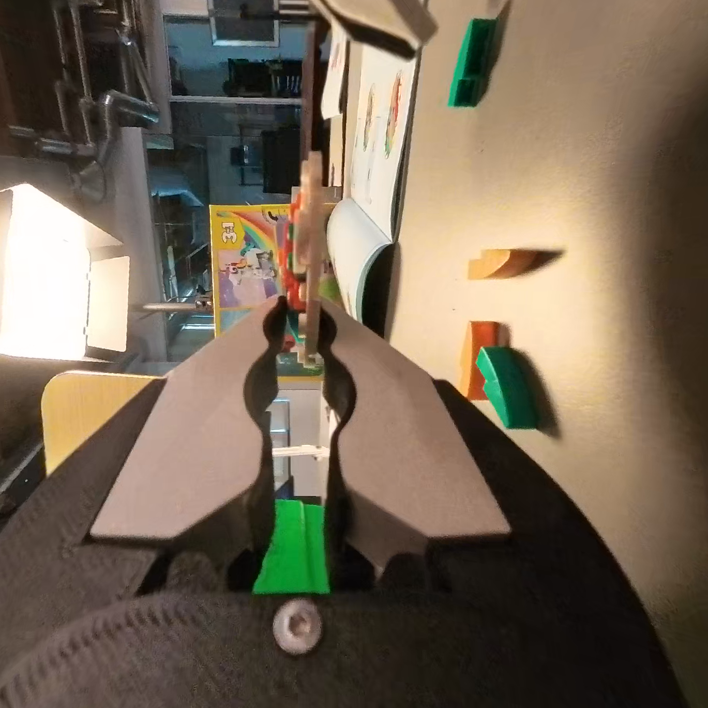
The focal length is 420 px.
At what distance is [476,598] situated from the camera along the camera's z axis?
2.37 inches

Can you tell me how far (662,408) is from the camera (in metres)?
0.081

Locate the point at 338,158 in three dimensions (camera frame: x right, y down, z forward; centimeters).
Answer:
(-2.6, -24.5, 51.4)

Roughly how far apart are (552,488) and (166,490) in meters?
0.066

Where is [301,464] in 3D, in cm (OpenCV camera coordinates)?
(-57.7, 109.4, 416.2)

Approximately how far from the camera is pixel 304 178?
10.8 cm

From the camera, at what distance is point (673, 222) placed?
7.8 centimetres

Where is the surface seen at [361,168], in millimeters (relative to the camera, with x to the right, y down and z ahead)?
(2, -151, 335)

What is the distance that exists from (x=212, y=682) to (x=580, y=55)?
0.437 ft

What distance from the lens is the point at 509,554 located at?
0.066m

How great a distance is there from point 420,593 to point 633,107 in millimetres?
94

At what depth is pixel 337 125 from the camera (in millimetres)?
507

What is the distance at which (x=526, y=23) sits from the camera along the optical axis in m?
0.119

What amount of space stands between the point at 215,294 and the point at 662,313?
409mm

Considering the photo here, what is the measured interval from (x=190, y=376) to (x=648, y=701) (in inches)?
3.46

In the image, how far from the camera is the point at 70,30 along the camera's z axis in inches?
151.39

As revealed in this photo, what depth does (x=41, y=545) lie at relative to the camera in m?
0.057
